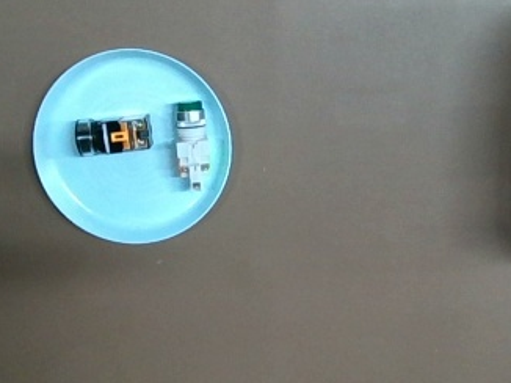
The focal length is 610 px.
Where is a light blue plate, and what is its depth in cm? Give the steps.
Pixel: (127, 196)
Endpoints: (33, 145), (231, 145)
Apparent size = 231 - 33 = 198 px
True size ≈ 18.6 cm
Depth = focal length · true size / apparent size = 610 · 18.6 / 198 = 57.3 cm
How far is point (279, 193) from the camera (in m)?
0.603
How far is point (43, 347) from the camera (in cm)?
63.9
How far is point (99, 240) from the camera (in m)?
0.610
